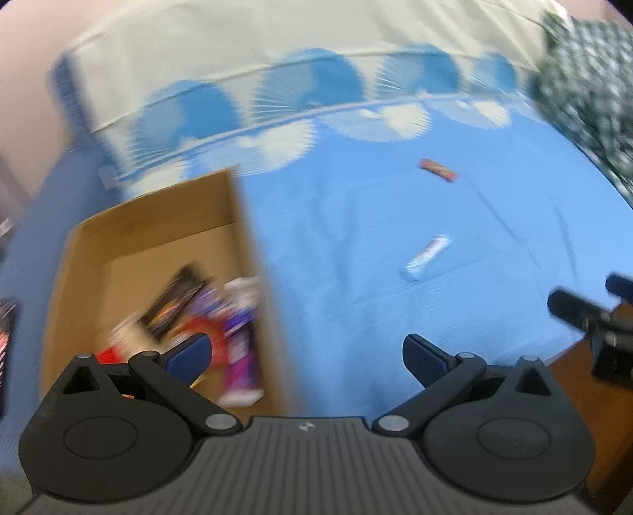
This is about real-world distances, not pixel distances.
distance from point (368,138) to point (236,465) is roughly 65.1 centimeters
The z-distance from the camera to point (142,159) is 56.9 centimeters.
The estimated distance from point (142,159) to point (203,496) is 70.7 centimeters.
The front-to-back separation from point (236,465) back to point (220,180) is 34.4 centimeters.
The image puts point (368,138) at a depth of 59.6 centimeters.
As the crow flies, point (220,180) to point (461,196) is 41.2 centimeters.
